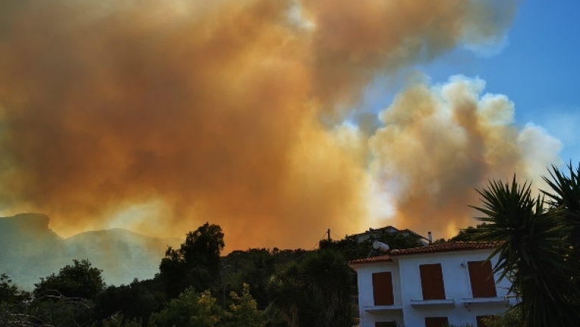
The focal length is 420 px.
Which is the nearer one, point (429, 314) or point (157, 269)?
point (429, 314)

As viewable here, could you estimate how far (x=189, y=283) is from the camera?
46986 millimetres

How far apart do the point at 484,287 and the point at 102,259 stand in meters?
69.9

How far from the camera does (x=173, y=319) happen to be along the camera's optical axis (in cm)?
2005

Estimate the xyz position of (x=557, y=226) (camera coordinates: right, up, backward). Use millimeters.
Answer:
(7423, -1752, -11744)

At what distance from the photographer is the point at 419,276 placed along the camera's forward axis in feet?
97.3

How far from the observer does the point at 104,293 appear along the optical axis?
41693 mm

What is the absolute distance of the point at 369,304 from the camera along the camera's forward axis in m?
31.4

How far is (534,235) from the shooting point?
11.6 metres

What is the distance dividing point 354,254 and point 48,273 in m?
40.1

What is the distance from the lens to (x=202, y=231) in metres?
55.4

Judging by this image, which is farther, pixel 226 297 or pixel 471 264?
pixel 226 297

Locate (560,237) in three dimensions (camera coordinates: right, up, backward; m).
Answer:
(7.57, -2.08, -11.85)

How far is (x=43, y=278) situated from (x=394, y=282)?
43398mm

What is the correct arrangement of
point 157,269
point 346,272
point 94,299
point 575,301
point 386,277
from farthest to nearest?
point 157,269
point 94,299
point 386,277
point 346,272
point 575,301

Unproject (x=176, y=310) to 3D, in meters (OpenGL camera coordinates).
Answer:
(-5.45, -7.11, -20.37)

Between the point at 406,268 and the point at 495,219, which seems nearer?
the point at 495,219

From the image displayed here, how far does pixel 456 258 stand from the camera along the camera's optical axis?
1148 inches

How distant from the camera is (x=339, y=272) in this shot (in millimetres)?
25899

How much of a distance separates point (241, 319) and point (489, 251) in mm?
17301

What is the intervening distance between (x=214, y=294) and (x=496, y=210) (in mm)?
37237

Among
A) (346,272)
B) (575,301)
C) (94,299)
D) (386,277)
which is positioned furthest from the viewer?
(94,299)

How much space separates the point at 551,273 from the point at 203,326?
14.5 metres
